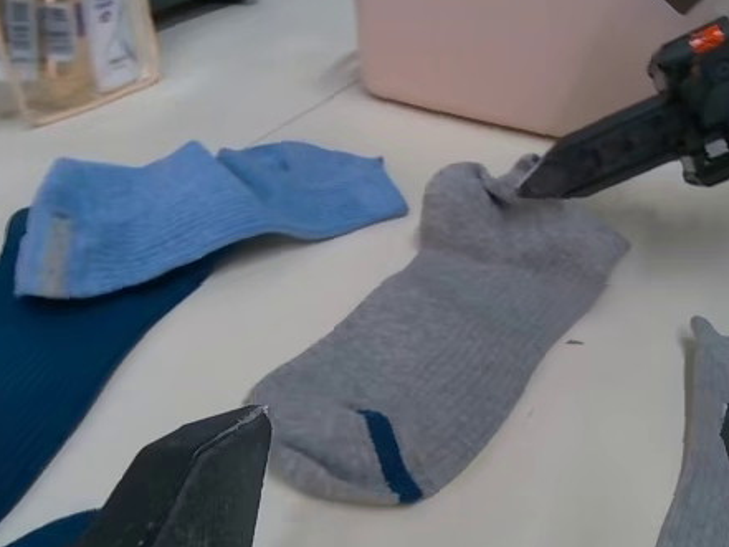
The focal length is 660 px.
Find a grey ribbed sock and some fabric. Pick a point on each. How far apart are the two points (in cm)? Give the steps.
Grey ribbed sock: pixel (385, 409), depth: about 22.3 cm
Fabric: pixel (111, 227), depth: about 27.4 cm
Offset in the image plane: about 14.0 cm
Depth offset = 27.4 - 22.3 = 5.1 cm
Total distance = sqrt(offset in the image plane^2 + depth offset^2) = sqrt(14.0^2 + 5.1^2) = 14.9 cm
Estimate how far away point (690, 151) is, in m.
0.259
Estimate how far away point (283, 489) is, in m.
0.200
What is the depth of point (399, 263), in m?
0.296
